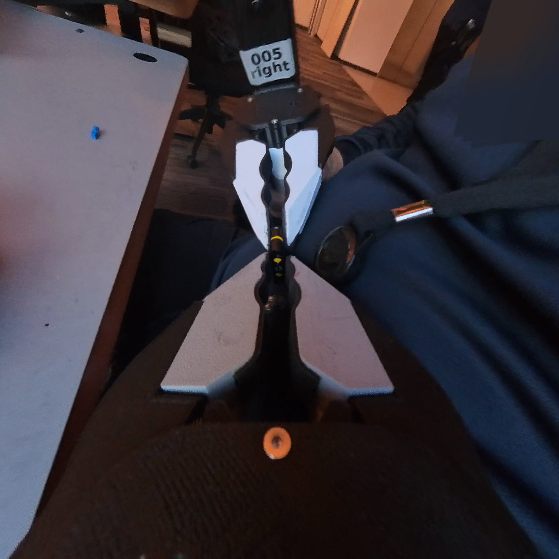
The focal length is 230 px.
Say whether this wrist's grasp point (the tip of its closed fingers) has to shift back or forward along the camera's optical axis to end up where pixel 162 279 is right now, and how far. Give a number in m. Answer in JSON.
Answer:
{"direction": "forward", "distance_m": 0.089}

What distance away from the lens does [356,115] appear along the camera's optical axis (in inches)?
115.10

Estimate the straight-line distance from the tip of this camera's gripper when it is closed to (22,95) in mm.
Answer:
331

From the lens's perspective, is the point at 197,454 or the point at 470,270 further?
the point at 470,270

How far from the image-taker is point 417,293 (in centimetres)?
11.4

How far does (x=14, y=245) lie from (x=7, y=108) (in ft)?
0.608

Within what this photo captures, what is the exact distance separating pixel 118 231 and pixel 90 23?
1.945 ft

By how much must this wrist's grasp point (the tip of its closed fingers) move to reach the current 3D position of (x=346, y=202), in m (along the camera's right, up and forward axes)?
(0.046, 0.037, 0.007)

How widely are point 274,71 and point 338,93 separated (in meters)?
4.048

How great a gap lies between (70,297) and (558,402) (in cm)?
23.2

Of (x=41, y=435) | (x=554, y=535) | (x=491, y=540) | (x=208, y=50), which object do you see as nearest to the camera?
(x=491, y=540)

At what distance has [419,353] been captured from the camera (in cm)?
10.6

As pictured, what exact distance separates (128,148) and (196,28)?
4.307 feet

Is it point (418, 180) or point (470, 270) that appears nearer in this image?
point (470, 270)

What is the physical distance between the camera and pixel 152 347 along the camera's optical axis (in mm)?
76

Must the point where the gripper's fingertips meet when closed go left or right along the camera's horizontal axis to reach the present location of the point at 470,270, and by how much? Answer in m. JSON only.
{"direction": "right", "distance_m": 0.088}

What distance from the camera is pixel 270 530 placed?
39 millimetres

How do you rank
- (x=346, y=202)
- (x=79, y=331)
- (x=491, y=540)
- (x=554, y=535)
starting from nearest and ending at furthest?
(x=491, y=540)
(x=554, y=535)
(x=79, y=331)
(x=346, y=202)

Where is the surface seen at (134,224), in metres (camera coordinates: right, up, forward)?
(-0.115, 0.044, 0.186)

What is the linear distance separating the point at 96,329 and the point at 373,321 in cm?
14.7

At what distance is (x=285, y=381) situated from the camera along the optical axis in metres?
0.134

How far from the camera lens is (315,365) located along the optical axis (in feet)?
0.230

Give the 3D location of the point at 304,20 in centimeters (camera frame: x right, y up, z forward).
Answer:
(52.4, 552.0, 499.9)

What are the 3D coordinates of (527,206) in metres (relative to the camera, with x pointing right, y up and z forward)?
(0.107, 0.032, 0.101)

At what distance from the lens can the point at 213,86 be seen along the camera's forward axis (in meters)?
1.210

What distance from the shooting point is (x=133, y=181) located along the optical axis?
21.2 centimetres

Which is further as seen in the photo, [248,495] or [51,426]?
[51,426]
